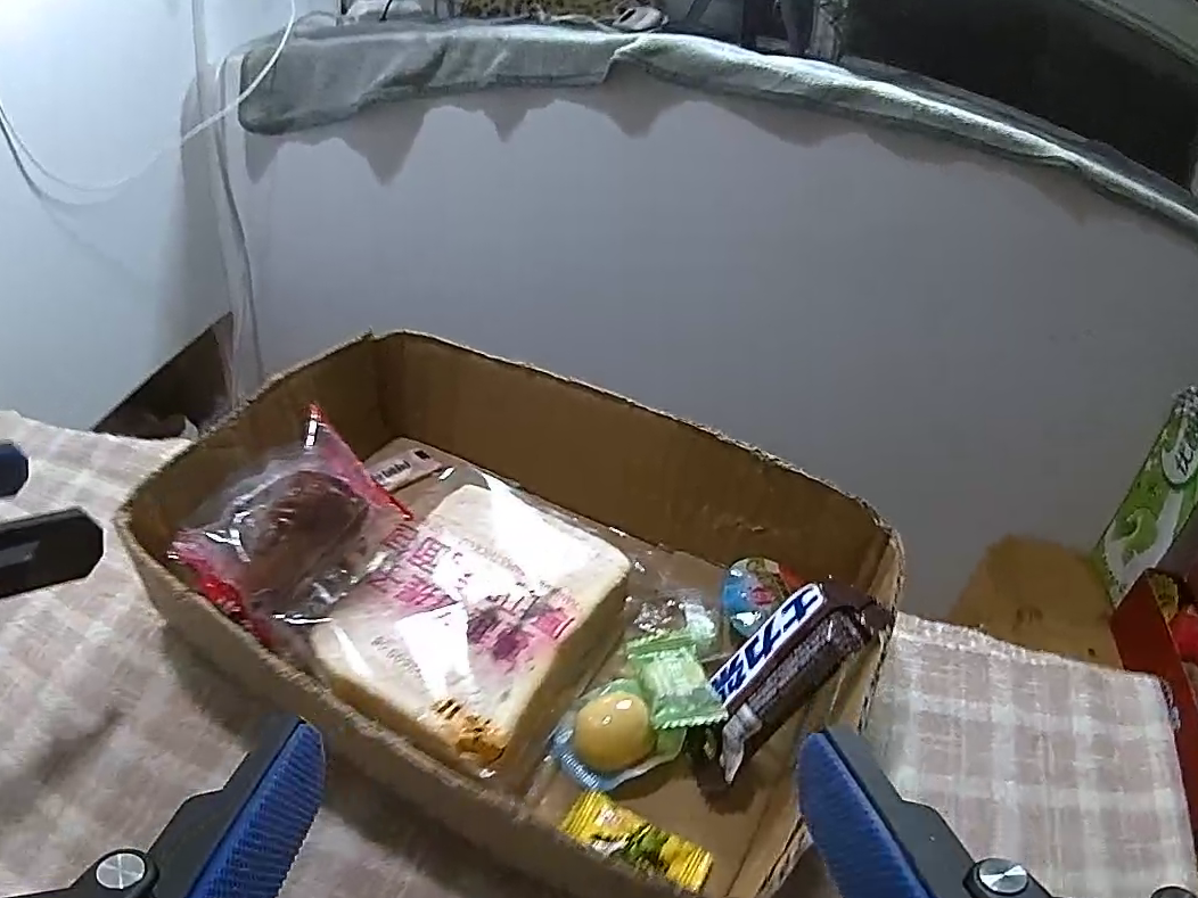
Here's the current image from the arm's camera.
To list the chocolate bar @ <792, 666> ahead of the wrapped bread pack @ <473, 609> when naming things across the image from one edge to the other, which edge, right or left, do you begin at?
Answer:
Right.
In standard image coordinates, is the x value of the chocolate bar @ <792, 666> greater than half the image width?
Answer:
Yes.
